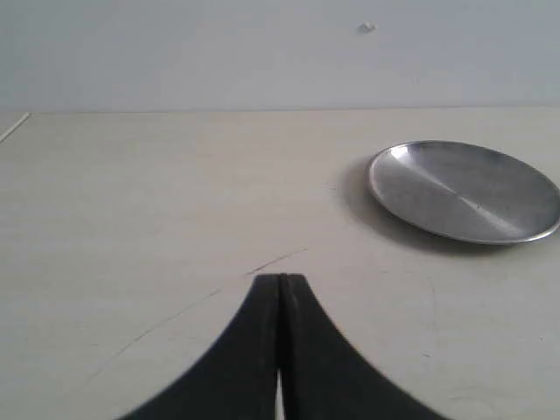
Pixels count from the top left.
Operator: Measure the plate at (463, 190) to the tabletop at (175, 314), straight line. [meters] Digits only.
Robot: 0.335
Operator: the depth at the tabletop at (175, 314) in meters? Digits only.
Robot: 0.338
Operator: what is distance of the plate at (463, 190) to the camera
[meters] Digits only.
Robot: 0.483
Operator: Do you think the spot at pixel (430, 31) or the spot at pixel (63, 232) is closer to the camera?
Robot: spot at pixel (63, 232)
